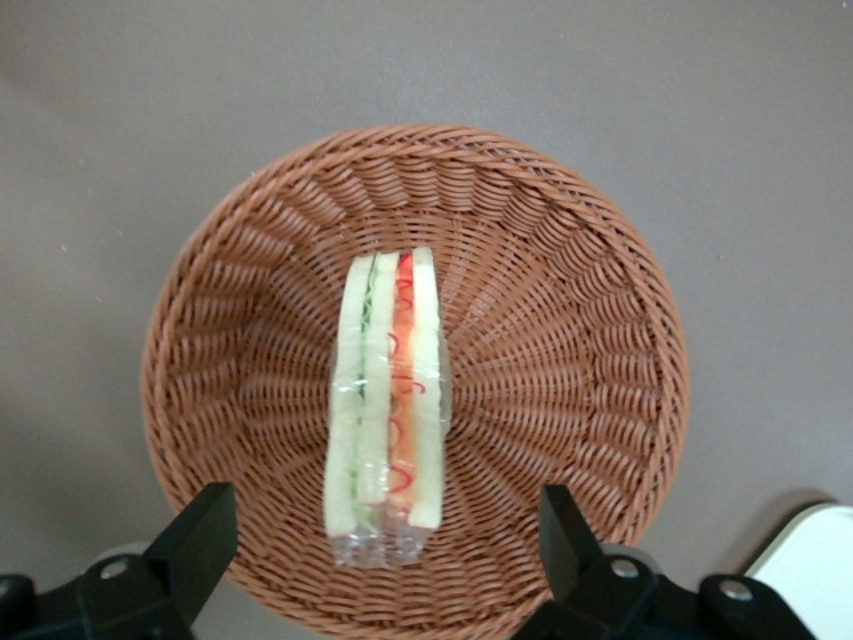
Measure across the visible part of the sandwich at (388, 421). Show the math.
True span ≈ 15.9 cm
Endpoints: (379, 567), (400, 252)
Span in the image = √((400 − 379)² + (567 − 252)²) = 316 px
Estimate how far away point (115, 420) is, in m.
0.329
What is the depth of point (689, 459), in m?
0.343
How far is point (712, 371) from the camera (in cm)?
33.4
